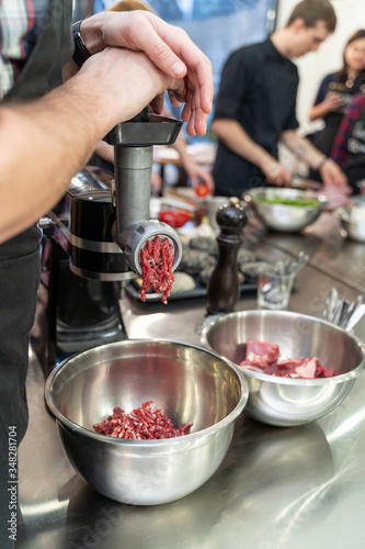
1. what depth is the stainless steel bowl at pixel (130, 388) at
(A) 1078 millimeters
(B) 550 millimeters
A
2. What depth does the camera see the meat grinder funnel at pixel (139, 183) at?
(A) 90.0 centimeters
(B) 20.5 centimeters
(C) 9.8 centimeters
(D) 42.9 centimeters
A
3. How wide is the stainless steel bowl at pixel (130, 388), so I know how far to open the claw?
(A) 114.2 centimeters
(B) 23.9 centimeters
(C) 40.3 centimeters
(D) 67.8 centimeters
B
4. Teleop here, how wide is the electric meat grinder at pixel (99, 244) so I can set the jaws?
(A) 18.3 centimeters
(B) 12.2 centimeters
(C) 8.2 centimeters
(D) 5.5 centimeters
A
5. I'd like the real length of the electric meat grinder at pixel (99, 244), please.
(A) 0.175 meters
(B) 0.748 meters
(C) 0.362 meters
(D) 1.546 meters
C
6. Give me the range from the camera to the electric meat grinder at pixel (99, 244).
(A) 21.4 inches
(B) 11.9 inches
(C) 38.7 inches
C
